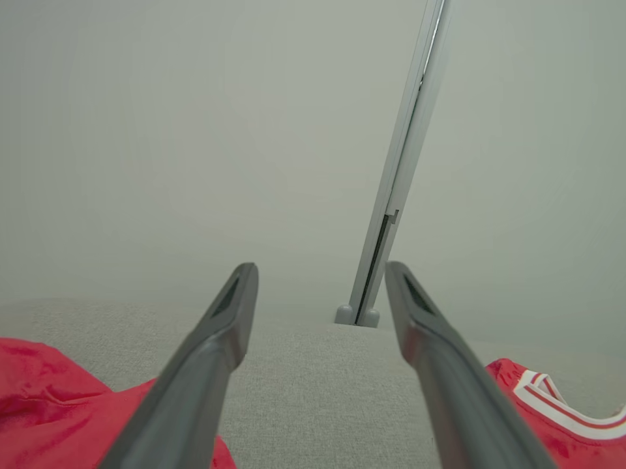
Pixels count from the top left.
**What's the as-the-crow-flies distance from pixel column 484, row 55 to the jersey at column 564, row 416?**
about 681 mm

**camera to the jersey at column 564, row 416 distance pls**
about 236 mm

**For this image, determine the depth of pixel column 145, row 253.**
about 709 mm

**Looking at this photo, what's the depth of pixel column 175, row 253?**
about 714 mm

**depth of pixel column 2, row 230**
about 668 mm

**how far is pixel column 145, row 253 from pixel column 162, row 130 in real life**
about 266 mm

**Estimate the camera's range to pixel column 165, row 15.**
about 589 mm

